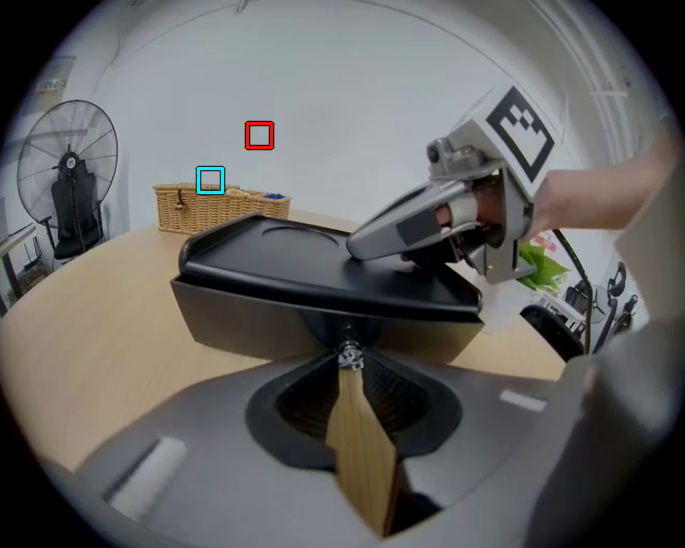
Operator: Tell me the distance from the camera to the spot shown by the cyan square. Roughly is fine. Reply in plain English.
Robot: Somewhere near 25 in.
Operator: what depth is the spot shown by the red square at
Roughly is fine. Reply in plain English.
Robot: 22 in from the camera.
